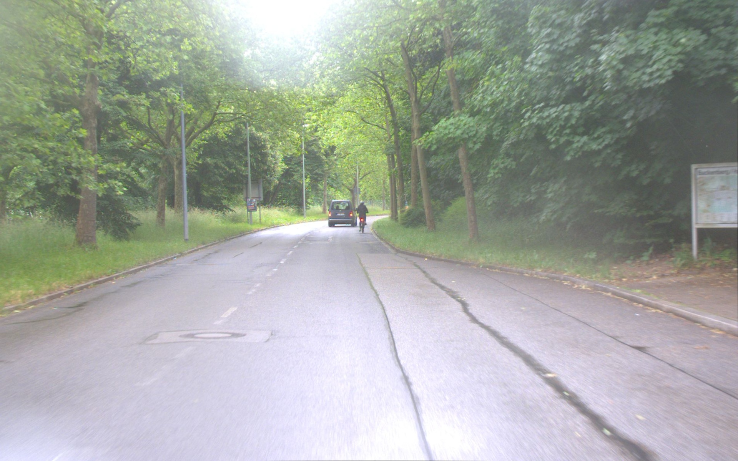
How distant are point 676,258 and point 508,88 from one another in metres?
4.99

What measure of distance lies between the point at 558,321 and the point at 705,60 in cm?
644

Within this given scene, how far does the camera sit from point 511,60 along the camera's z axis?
1267 inches

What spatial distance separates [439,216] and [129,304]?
29.4 meters

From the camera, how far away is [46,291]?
22.6m

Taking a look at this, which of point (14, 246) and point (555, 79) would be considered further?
point (14, 246)

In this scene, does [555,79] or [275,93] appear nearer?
[555,79]

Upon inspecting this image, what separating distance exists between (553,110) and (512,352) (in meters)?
14.6

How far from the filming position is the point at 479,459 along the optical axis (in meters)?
8.07

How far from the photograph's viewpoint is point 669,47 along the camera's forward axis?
21289 millimetres

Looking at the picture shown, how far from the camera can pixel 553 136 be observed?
88.9 feet

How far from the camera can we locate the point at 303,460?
784 centimetres

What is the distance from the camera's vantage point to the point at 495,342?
597 inches

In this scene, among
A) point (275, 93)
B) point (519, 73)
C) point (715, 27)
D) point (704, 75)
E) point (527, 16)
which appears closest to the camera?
point (704, 75)

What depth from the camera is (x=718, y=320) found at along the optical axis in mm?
15936

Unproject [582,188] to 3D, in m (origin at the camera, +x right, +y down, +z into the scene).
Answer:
(4.32, -0.75, 26.37)

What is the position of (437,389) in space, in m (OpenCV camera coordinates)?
(0.60, 1.36, 11.03)

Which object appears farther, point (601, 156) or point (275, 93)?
point (275, 93)

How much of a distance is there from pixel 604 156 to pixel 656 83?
3722 mm

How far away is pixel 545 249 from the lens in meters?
32.5

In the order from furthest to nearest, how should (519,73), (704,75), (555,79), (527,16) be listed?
(519,73)
(527,16)
(555,79)
(704,75)

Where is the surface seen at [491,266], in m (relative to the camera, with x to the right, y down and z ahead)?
(3.02, 0.98, 31.68)

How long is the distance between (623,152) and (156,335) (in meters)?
11.9
